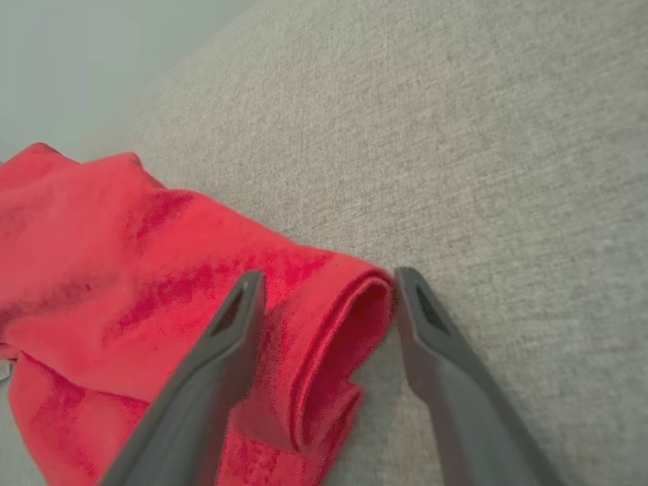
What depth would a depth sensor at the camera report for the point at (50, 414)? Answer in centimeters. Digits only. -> 17.0
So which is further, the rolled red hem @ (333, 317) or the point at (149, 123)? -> point at (149, 123)
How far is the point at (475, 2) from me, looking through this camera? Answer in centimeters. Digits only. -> 15.2
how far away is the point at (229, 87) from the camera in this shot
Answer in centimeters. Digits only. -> 24.8
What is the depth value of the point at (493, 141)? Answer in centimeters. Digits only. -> 11.7
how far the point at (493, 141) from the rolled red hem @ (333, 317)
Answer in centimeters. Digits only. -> 6.8
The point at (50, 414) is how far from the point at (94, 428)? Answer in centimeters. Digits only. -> 3.3
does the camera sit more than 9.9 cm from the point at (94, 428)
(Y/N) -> Y
